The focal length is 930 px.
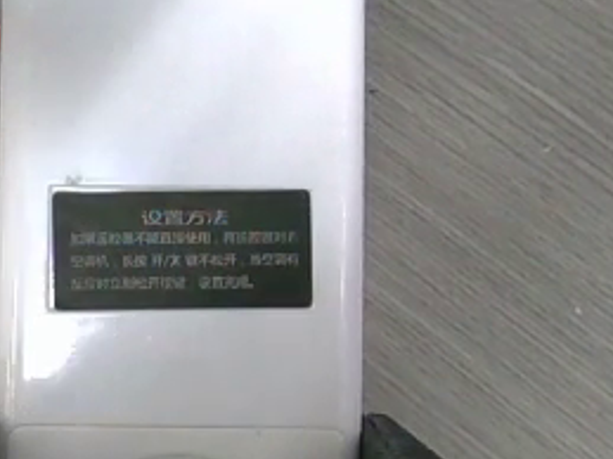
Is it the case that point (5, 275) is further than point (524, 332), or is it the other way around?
point (524, 332)

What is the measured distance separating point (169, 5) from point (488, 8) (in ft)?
0.684

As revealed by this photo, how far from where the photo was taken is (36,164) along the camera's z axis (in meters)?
0.129

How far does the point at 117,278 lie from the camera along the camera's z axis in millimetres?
129

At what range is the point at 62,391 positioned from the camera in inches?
4.96

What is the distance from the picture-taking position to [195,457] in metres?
0.127

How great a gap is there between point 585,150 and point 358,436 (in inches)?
8.14

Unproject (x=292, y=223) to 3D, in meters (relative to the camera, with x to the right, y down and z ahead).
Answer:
(-0.002, -0.001, 0.133)

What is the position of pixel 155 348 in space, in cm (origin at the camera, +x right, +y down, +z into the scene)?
(-2.1, 1.7, 12.8)

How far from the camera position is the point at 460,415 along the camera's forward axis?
30.0cm

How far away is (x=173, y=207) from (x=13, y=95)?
2.8 cm

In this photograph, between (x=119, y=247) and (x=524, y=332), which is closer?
(x=119, y=247)

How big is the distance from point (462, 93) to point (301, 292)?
0.199m

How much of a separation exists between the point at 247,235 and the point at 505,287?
190 mm

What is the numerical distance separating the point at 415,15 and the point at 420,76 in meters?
0.021

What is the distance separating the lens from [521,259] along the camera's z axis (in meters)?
0.309

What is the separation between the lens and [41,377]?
0.126 m

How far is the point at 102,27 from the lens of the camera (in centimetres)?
13.2

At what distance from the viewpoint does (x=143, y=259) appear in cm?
12.9

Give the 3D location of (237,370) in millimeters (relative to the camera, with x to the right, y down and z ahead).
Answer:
(-10, 20, 130)
